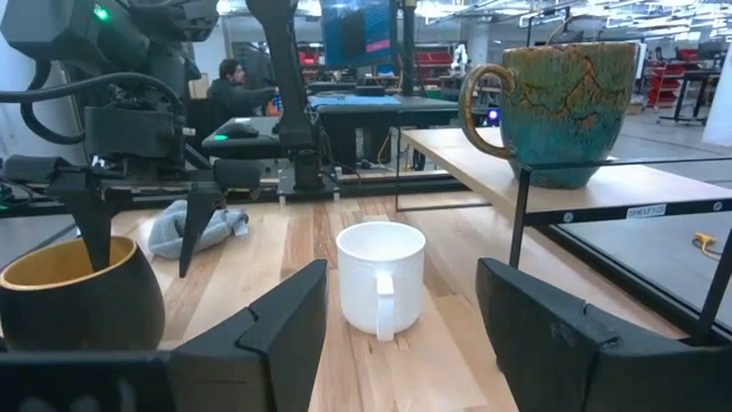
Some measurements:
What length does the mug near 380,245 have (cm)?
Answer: close to 12.0 cm
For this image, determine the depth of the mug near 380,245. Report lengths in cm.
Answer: I'd estimate 39.9 cm.
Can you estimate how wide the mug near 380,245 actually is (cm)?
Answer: 8.0 cm
